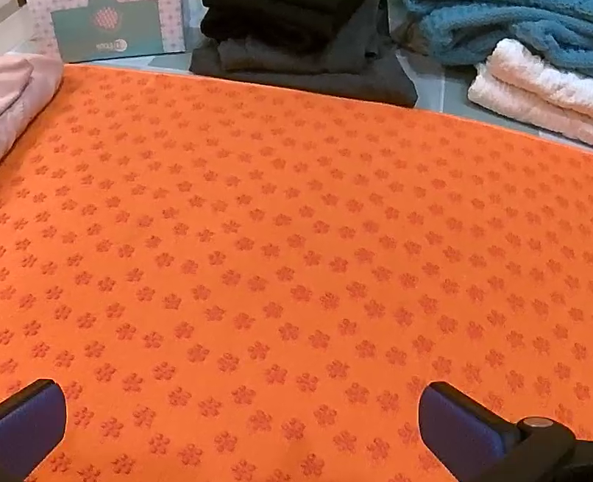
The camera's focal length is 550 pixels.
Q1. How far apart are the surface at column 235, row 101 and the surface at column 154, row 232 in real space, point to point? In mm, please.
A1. 173 millimetres

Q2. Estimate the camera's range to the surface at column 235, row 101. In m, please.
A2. 0.480 metres

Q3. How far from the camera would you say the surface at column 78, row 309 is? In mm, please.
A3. 316 millimetres

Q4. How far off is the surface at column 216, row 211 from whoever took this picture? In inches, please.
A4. 15.0 inches

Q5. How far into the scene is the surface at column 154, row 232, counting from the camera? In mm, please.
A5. 363 millimetres

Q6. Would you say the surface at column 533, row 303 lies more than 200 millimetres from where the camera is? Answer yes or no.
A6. yes

